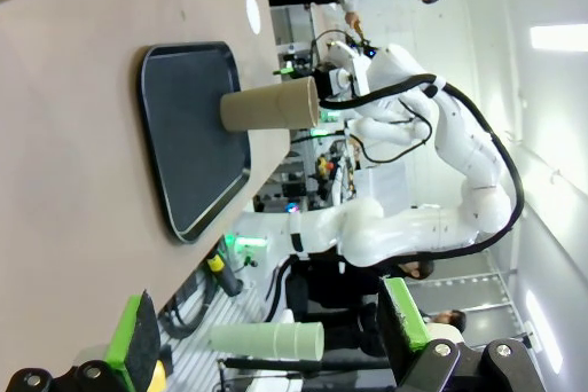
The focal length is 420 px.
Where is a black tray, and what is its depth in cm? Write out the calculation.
Pixel: (202, 162)
Edges: (181, 45), (210, 222)
Size in pixels = sqrt((210 - 181)**2 + (222 - 45)**2) = 179 px
True size ~ 26.2 cm
Depth = focal length * true size / size in pixels = 420 * 26.2 / 179 = 61.5 cm
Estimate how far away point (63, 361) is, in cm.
31.2
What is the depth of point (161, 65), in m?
0.54
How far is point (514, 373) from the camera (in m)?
0.07
